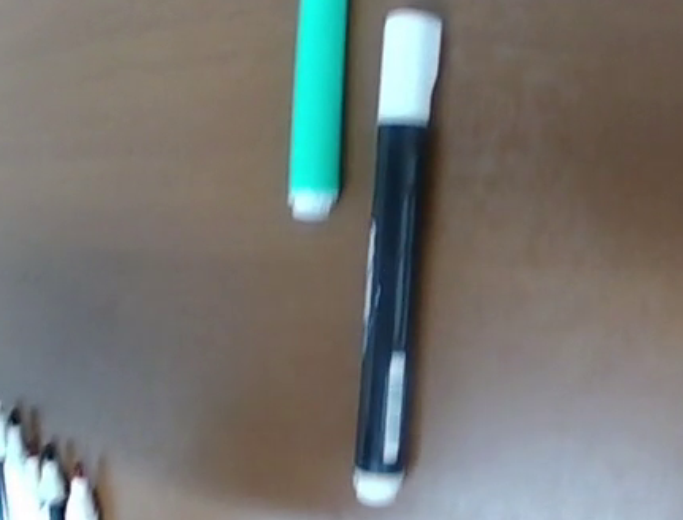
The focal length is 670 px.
the point at x=235, y=281 z-depth ... 23 cm
the point at x=236, y=181 z-depth ... 23 cm
the point at x=552, y=382 z-depth ... 18 cm
the white cap near x=411, y=68 z-depth ... 19 cm
the point at x=83, y=319 z-depth ... 28 cm
the point at x=400, y=433 z-depth ... 19 cm
the point at x=290, y=325 distance to camera ... 22 cm
3D dist the white cap near x=411, y=68 to the point at x=460, y=48 ... 2 cm
